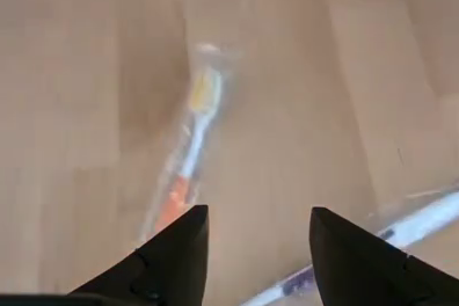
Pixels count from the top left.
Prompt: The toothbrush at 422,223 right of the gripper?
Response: yes

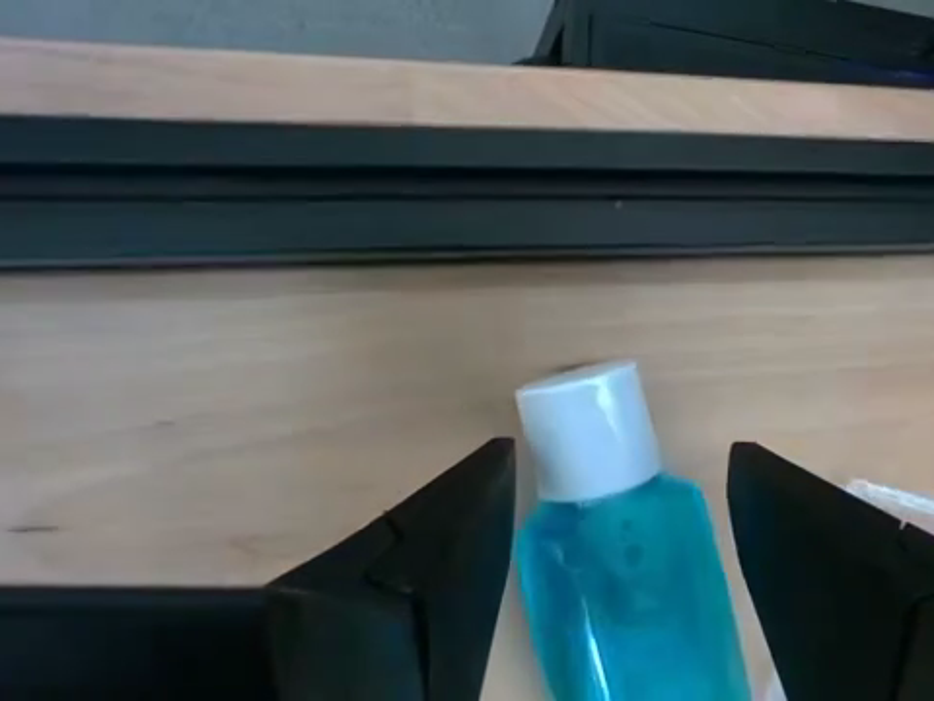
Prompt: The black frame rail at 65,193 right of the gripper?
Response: no

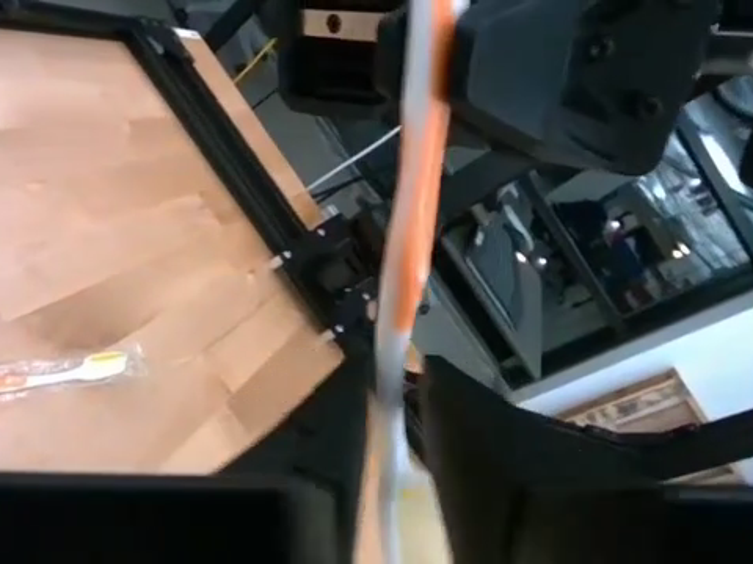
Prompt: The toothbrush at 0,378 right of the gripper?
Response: no

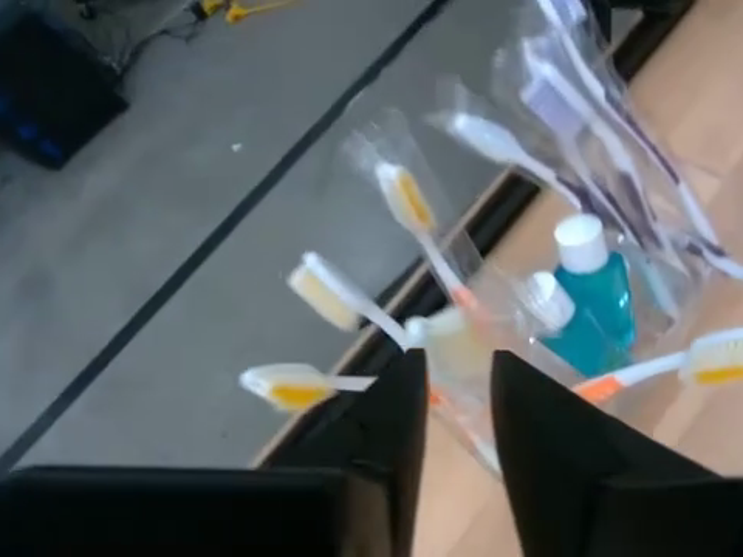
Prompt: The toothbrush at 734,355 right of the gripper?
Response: yes

